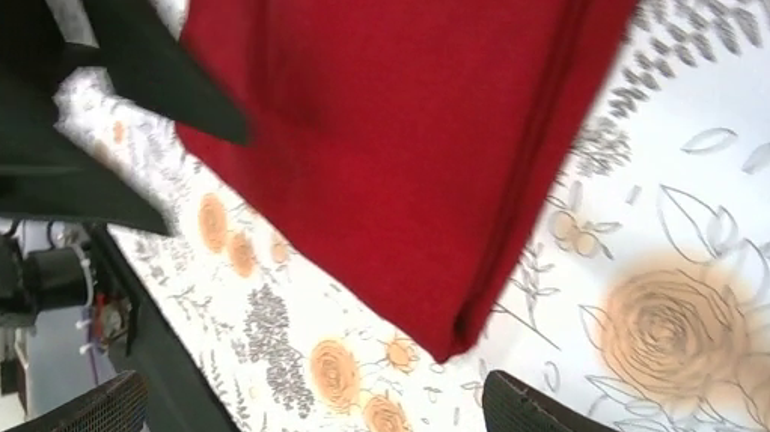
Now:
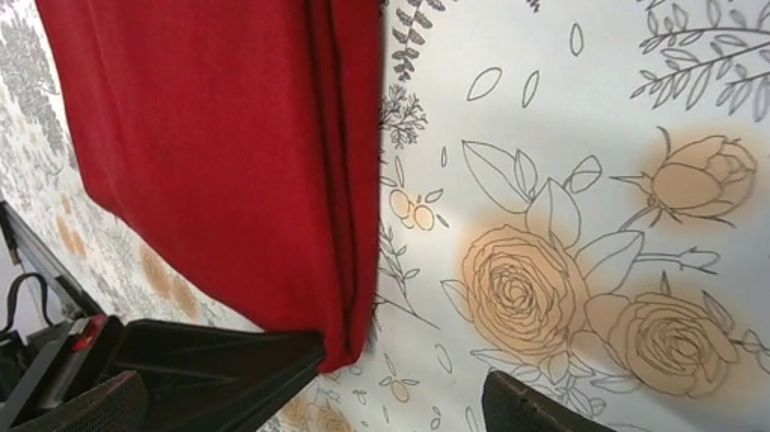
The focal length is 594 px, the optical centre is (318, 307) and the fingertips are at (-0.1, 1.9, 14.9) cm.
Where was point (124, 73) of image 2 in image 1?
[294, 24]
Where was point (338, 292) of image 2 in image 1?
[467, 289]
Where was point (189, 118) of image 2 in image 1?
[361, 86]
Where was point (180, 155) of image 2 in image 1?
[331, 120]
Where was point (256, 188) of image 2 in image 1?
[417, 171]
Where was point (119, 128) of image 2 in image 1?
[263, 74]
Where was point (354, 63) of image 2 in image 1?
[576, 86]
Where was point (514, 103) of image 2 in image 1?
[735, 165]
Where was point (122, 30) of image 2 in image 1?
out of view
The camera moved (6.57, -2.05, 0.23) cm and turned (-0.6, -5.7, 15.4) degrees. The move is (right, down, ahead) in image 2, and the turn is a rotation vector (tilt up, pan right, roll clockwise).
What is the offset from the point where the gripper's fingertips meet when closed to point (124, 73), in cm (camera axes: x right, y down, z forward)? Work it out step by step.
Match in image 1: (294, 24)
Lens distortion: small
With the camera's turn undone = (294, 24) rotated by (0.6, 5.7, -15.4) degrees = (277, 27)
Disparity in x = 277 - 124 = 153 px
Pixels from centre = 277 - 318 = -41 px
Depth = (focal length · move right - pixels from centre · move ahead) / disparity = (594 · 6.57 - (-41) · 0.23) / 153 = (3902.58 - (-9.43)) / 153 = 3912.01 / 153 = 25.6 cm
Right of the camera = (x - centre x) · depth / focal length = (124 - 318) · 25.6 / 594 = -8.4 cm
Down from the camera = (y - centre y) · depth / focal length = (73 - 307) · 25.6 / 594 = -10.1 cm
From the fingertips = (right, down, depth) - fingertips = (-8.4, -10.1, 25.6) - (-0.1, 1.9, 14.9) = (-8.3, -12.0, 10.7) cm
If I closed now, would that point be between the fingertips? no
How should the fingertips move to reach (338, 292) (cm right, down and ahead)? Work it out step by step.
Match in image 1: (467, 289)
Lens distortion: small
With the camera's turn undone = (467, 289) rotated by (0.6, 5.7, -15.4) degrees = (520, 234)
Disparity in x = 520 - 338 = 182 px
Pixels from centre = 520 - 318 = 202 px
Depth = (focal length · move right - pixels from centre · move ahead) / disparity = (594 · 6.57 - 202 · 0.23) / 182 = (3902.58 - 46.46) / 182 = 3856.12 / 182 = 21.2 cm
Right of the camera = (x - centre x) · depth / focal length = (338 - 318) · 21.2 / 594 = 0.7 cm
Down from the camera = (y - centre y) · depth / focal length = (292 - 307) · 21.2 / 594 = -0.5 cm
From the fingertips = (right, down, depth) - fingertips = (0.7, -0.5, 21.2) - (-0.1, 1.9, 14.9) = (0.8, -2.4, 6.3) cm
If I closed now, would that point be between the fingertips? no
